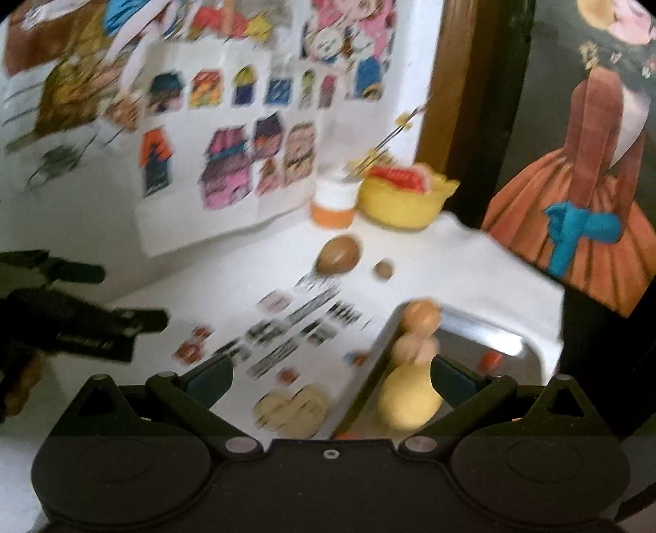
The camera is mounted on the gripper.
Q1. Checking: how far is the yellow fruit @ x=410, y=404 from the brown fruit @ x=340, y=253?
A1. 23.7 cm.

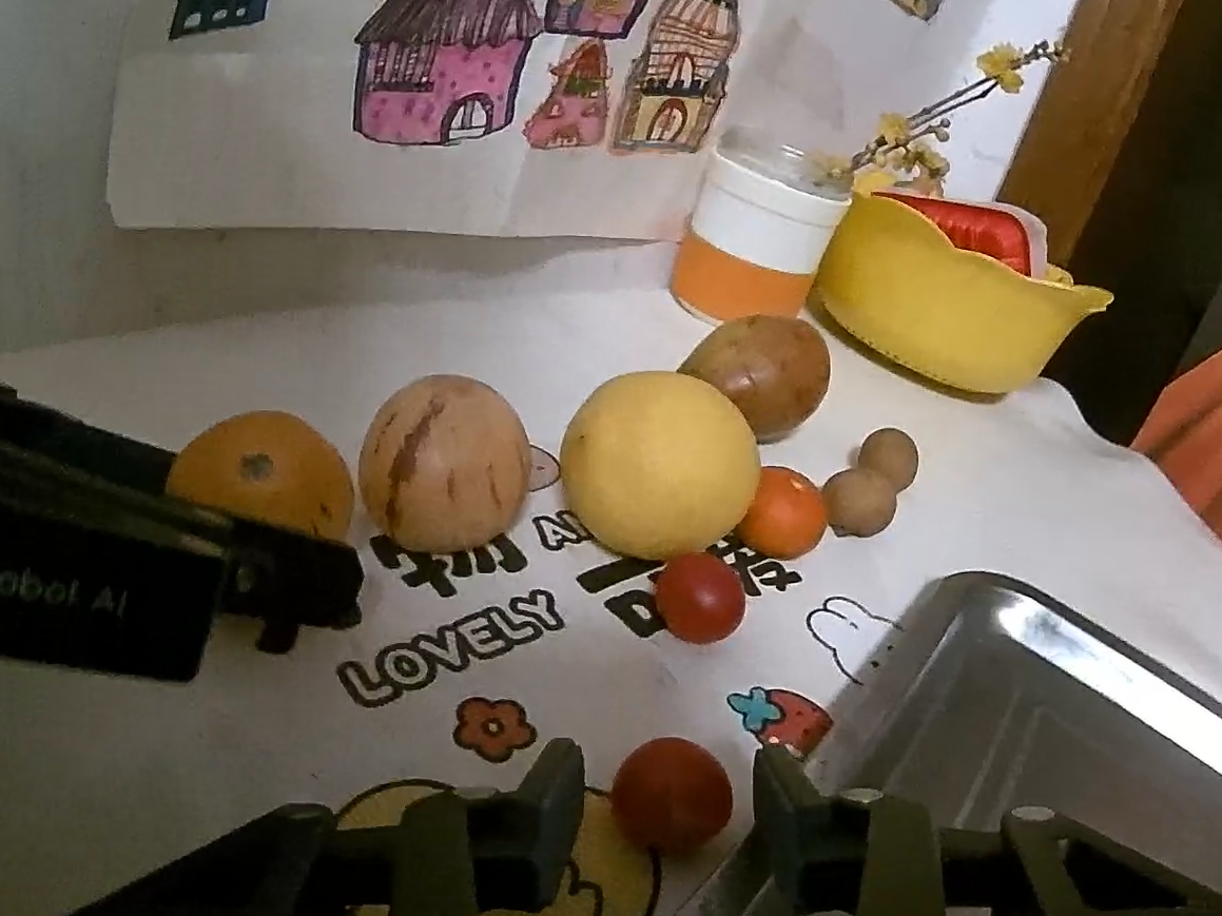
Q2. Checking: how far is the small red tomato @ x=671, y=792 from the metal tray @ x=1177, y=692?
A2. 21.9 cm.

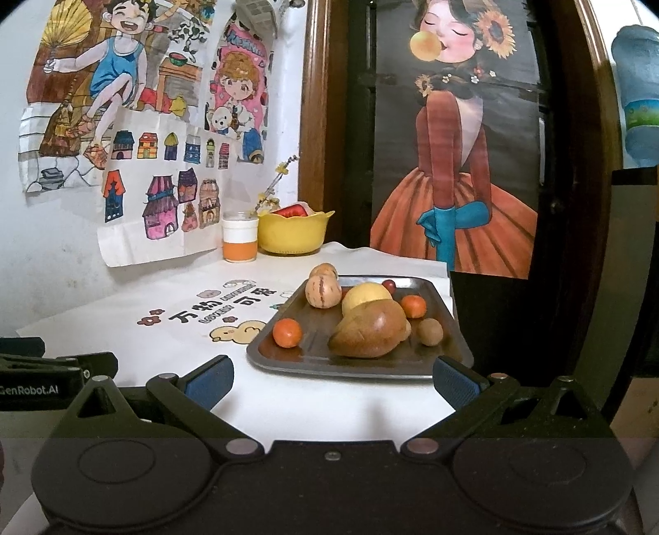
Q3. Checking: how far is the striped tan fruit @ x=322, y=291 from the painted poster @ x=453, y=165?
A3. 79.2 cm.

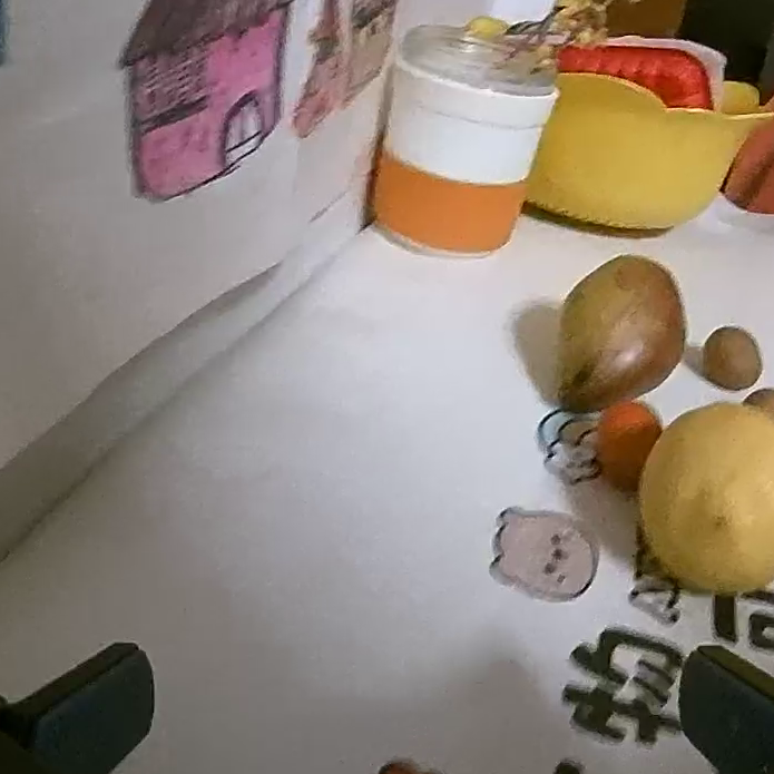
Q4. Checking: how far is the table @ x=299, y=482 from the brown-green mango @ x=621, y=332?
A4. 13.5 cm.

